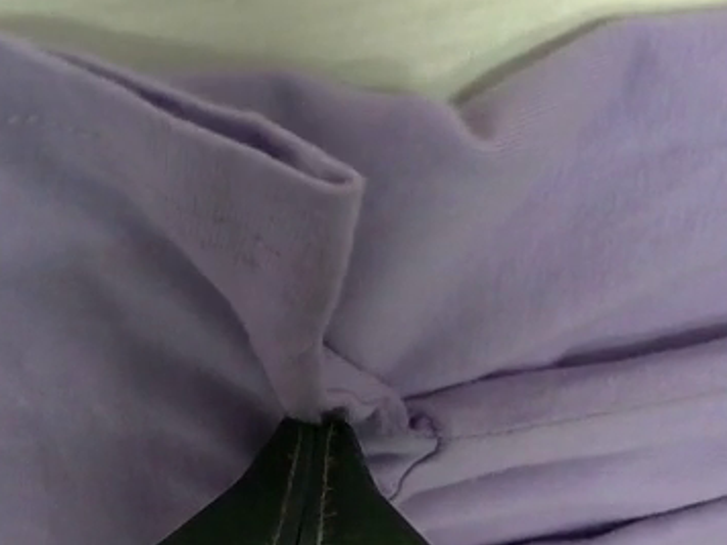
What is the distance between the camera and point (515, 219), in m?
0.133
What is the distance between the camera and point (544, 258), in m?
0.138
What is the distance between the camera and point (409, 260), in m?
0.131
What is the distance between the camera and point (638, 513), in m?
0.180
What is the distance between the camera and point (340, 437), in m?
0.130
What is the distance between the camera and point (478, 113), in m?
0.122
